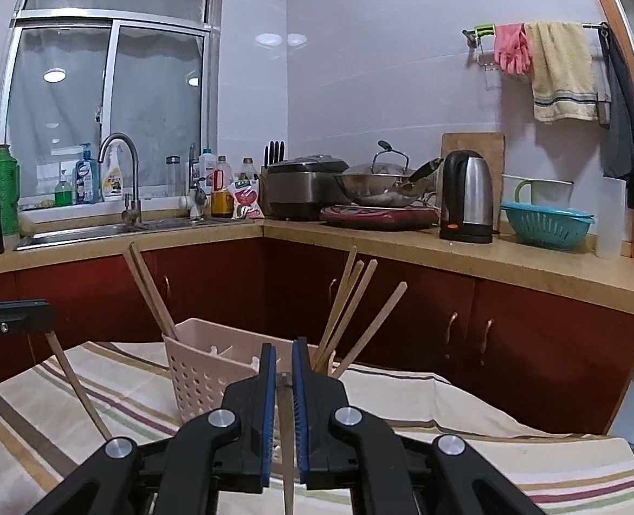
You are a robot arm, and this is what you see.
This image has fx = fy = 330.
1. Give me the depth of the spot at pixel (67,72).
109.2 centimeters.
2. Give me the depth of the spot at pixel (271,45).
165.1 centimeters.
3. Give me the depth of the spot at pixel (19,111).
96.6 centimeters.
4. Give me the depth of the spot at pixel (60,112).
112.3 centimeters.
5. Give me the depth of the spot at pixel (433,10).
105.0 centimeters.
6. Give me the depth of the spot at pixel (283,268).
105.8 centimeters.
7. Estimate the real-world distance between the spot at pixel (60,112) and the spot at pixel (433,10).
174.5 centimeters.
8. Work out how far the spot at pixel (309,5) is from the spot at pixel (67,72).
137.4 centimeters.
